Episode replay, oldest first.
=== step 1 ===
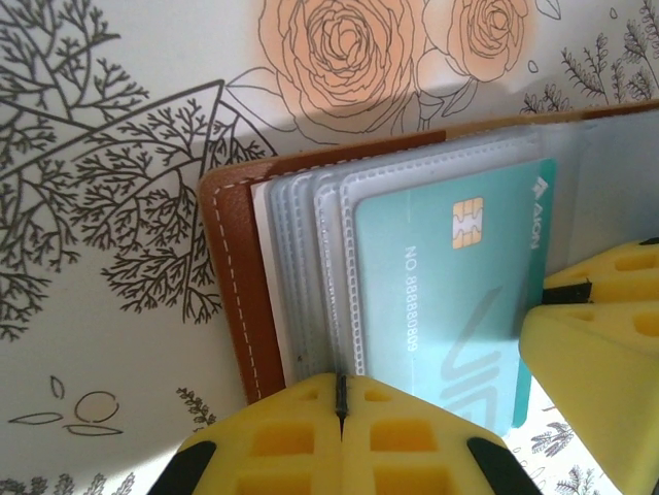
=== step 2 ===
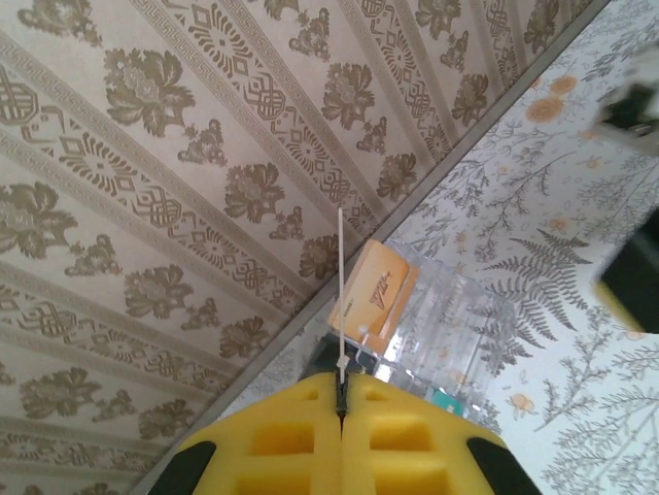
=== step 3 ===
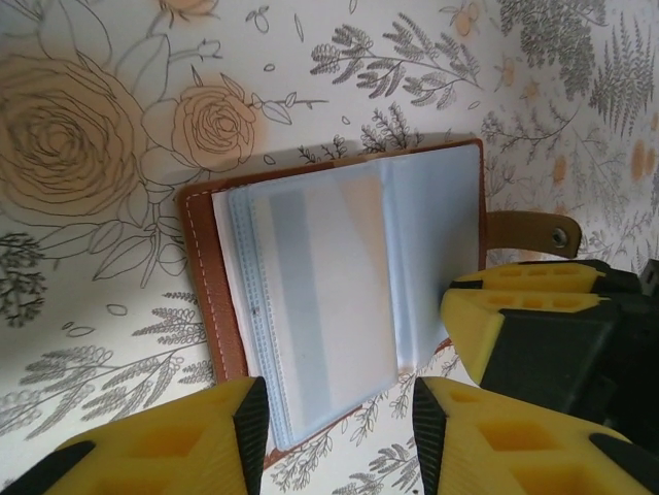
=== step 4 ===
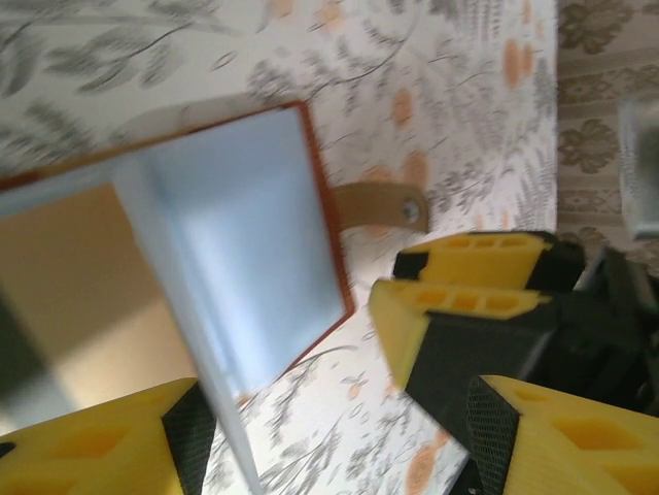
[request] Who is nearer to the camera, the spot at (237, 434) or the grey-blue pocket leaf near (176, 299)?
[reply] The grey-blue pocket leaf near (176, 299).
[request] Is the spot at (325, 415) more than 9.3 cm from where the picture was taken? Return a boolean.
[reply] True
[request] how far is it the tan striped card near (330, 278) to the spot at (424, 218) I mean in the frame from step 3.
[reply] Around 5.7 cm.
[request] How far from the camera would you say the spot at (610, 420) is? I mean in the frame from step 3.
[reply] Around 14.9 cm.
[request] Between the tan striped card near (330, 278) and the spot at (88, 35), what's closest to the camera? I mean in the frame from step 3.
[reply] The spot at (88, 35).
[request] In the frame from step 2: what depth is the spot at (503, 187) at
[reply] Around 45.6 cm.
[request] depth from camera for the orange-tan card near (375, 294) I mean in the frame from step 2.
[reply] Around 35.3 cm.
